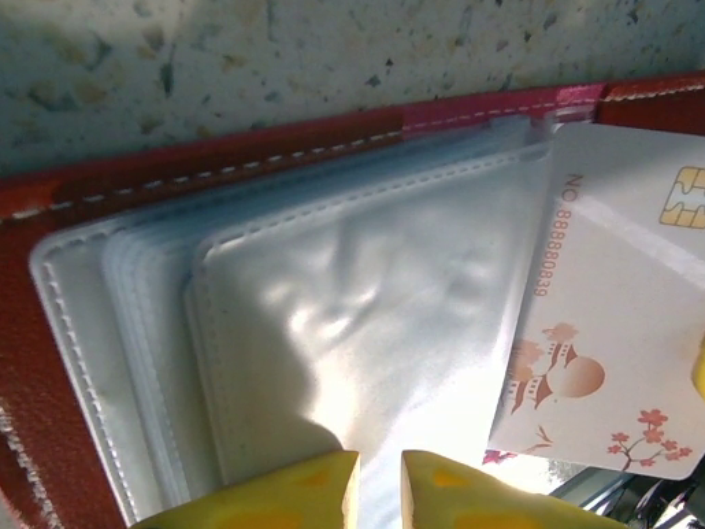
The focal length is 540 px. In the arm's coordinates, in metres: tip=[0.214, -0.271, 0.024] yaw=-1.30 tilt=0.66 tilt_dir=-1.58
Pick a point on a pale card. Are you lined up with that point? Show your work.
Pale card: at (615, 310)
Going straight down, the gripper lands at: (367, 466)
Offset right in the image ≈ 0.052 m
Offset up in the image ≈ 0.017 m
Image right, in the arm's axes = (cos(yaw), sin(yaw)) = (cos(-1.30), sin(-1.30)) = (0.267, -0.964)
Image up, in the arm's axes = (-sin(yaw), cos(yaw)) = (0.964, 0.267)
Move = offset right × image right + offset up × image up = 0.052 × (0.267, -0.964) + 0.017 × (0.964, 0.267) = (0.030, -0.046) m
Target = tip + move = (0.214, -0.271) + (0.030, -0.046) = (0.244, -0.317) m
Length of the move = √(0.030² + (-0.046)²) = 0.055 m
Lined up (within 0.02 m)? 0.055 ≥ 0.02, so no
